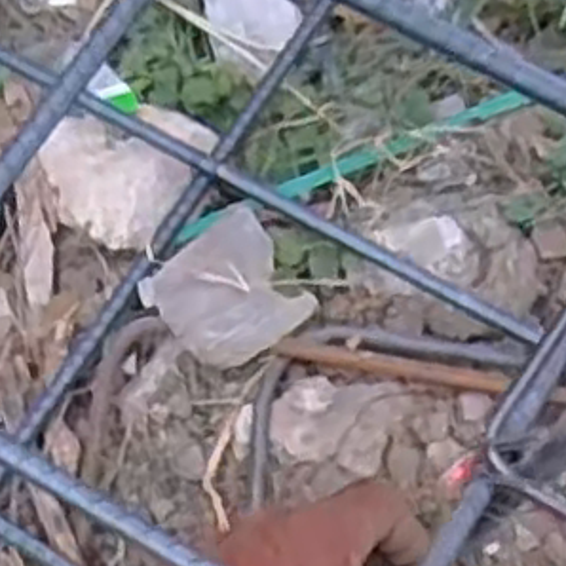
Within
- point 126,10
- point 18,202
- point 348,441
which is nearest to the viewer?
point 126,10

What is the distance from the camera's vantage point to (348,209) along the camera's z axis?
0.588m

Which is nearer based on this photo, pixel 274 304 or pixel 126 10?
pixel 126 10

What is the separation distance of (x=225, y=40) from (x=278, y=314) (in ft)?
0.542

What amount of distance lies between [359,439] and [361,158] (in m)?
0.138

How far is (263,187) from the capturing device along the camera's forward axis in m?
0.571

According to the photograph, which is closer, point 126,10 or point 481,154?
point 126,10

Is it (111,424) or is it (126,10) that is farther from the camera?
(111,424)

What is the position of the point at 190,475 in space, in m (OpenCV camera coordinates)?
(-0.042, 0.087, 0.542)

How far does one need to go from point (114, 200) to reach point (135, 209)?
0.038 feet

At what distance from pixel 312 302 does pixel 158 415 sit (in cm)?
8.7

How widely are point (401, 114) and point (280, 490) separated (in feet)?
0.695

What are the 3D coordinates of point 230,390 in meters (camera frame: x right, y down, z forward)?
(-0.024, 0.049, 0.554)

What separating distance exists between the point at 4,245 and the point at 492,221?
0.238 meters

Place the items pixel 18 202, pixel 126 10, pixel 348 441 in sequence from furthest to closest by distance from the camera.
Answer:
pixel 18 202, pixel 348 441, pixel 126 10

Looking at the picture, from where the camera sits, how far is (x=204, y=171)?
57.6 centimetres

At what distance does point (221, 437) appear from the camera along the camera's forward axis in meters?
0.547

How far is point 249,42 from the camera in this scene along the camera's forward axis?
63.9 centimetres

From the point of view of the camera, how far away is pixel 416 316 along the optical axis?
0.585m

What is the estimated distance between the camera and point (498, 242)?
58.5cm

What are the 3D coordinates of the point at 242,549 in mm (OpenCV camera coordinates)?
(-15, 96, 431)

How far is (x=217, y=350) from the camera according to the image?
1.759 feet

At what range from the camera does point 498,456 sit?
1.137 ft
